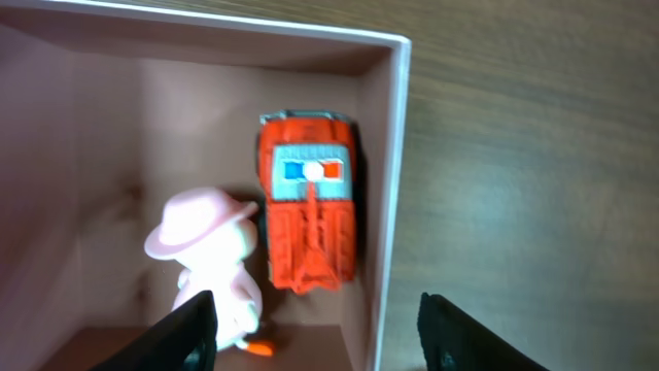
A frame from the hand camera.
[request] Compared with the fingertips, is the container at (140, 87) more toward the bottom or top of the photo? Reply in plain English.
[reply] The container at (140, 87) is closer to the top edge than the fingertips.
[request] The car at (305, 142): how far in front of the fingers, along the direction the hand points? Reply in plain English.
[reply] The remaining forward travel before the fingers are even with the car is 0.101 m.
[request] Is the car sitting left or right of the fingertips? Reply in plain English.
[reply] From the hand's current position, the car is to the left.
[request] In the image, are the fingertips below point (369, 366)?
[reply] No.
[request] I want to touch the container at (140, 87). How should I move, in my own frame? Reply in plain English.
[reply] Along the gripper's own axes, the container is offset from the fingertips by 0.122 m left, 0.039 m up and 0.150 m forward.
